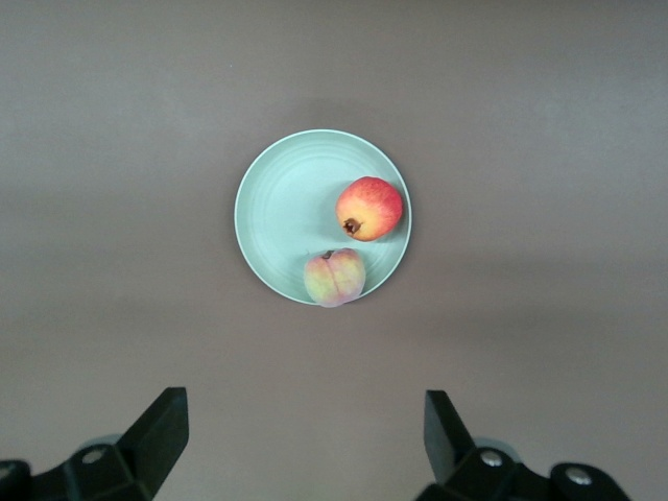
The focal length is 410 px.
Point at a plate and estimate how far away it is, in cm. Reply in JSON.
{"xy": [286, 224], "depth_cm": 54.1}
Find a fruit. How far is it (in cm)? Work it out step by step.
Pixel: (335, 276)
Edges: (305, 287), (363, 268)
Apparent size = sqrt((363 - 305)^2 + (287 - 268)^2) = 61 px
Physical size ≈ 7.5 cm
Depth = focal length * physical size / apparent size = 410 * 7.5 / 61 = 50.4 cm
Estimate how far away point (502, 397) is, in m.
0.576
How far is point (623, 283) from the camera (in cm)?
54.2
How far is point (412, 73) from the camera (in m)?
0.506
